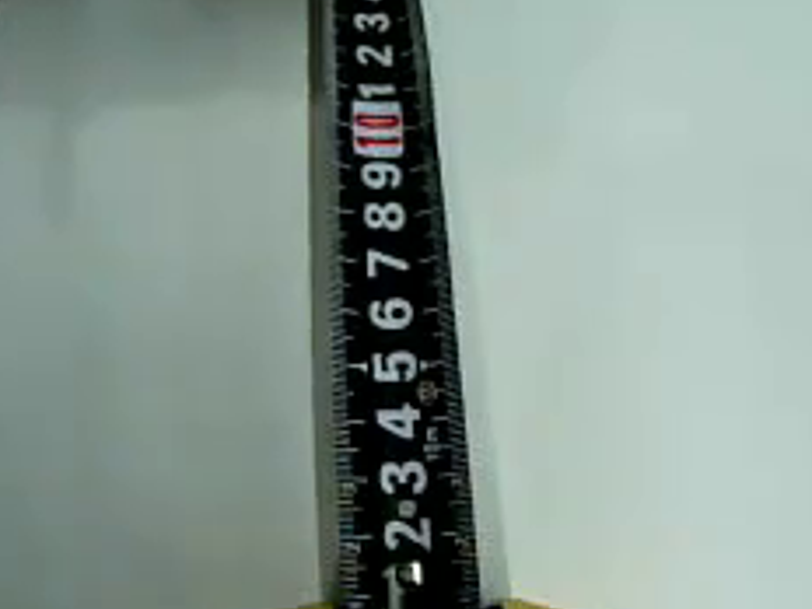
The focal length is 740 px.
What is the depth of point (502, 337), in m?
0.143
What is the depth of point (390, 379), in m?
0.120
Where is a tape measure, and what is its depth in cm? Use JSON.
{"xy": [404, 565], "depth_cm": 10.8}
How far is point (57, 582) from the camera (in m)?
0.124
